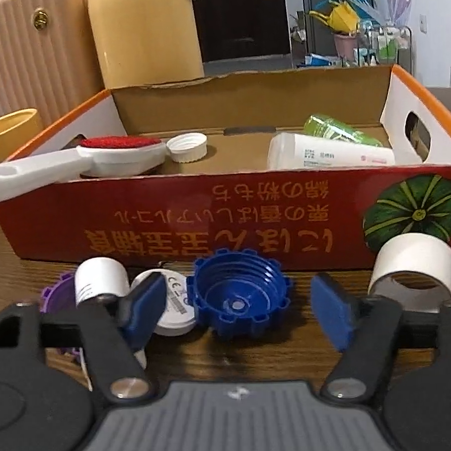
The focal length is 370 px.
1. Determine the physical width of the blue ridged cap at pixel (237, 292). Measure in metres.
Maybe 0.051 metres.
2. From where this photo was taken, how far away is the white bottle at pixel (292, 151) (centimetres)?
About 18.6 centimetres.
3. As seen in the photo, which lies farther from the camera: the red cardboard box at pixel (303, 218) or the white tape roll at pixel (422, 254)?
The farther one is the red cardboard box.
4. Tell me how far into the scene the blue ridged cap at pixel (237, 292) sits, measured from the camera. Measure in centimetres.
It's 19.4 centimetres away.
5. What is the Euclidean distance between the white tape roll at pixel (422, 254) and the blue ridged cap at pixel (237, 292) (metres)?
I get 0.097 metres.
